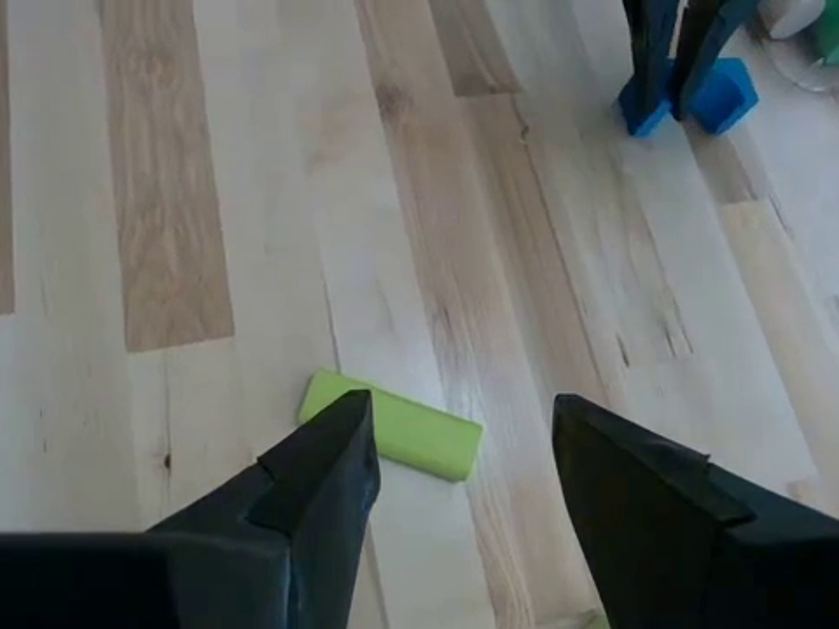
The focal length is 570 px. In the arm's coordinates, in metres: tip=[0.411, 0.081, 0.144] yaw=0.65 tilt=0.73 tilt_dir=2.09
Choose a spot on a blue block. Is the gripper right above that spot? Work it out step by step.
Blue block: at (724, 98)
Going straight down, the gripper lands at: (399, 479)
Offset right in the image ≈ 0.175 m
Offset up in the image ≈ 0.202 m
Image right, in the arm's axes = (cos(yaw), sin(yaw)) = (cos(0.65), sin(0.65)) = (0.796, 0.605)
Image up, in the arm's axes = (-sin(yaw), cos(yaw)) = (-0.605, 0.796)
Move = offset right * image right + offset up * image up = 0.175 * (0.796, 0.605) + 0.202 * (-0.605, 0.796) = (0.017, 0.267) m
Goal = tip + move = (0.411, 0.081) + (0.017, 0.267) = (0.428, 0.348) m
Distance to move = sqrt(0.017^2 + 0.267^2) = 0.268 m
Lined up (within 0.02 m)? 0.268 >= 0.02, so no
